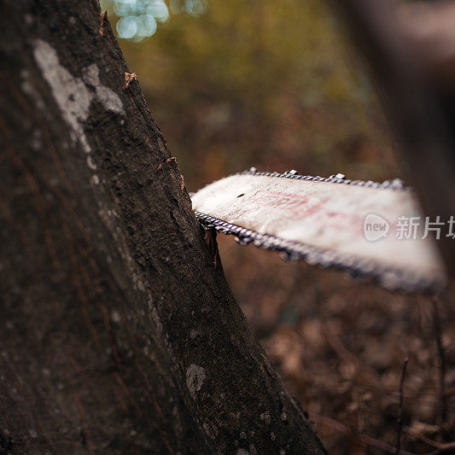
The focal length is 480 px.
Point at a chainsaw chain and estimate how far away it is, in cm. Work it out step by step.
Location: (328, 254)
Edge pixels: (195, 212), (444, 280)
Apparent size = √((444 - 195)² + (280 - 212)²) = 258 px
Real size ≈ 14.7 cm
Depth = focal length × real size / apparent size = 480 × 14.7 / 258 = 27.3 cm
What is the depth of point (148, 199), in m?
0.332
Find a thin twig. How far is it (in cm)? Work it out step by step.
Location: (442, 360)
Edge pixels: (435, 295), (444, 422)
Apparent size = √((444 - 435)² + (422 - 295)²) = 127 px
Real size ≈ 15.4 cm
Depth = focal length × real size / apparent size = 480 × 15.4 / 127 = 58.2 cm
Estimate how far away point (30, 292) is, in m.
0.259
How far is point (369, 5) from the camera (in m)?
0.188
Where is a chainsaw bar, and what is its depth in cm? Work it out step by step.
Location: (326, 224)
Edge pixels: (193, 194), (439, 255)
Apparent size = √((439 - 193)² + (255 - 194)²) = 253 px
Real size ≈ 16.5 cm
Depth = focal length × real size / apparent size = 480 × 16.5 / 253 = 31.3 cm
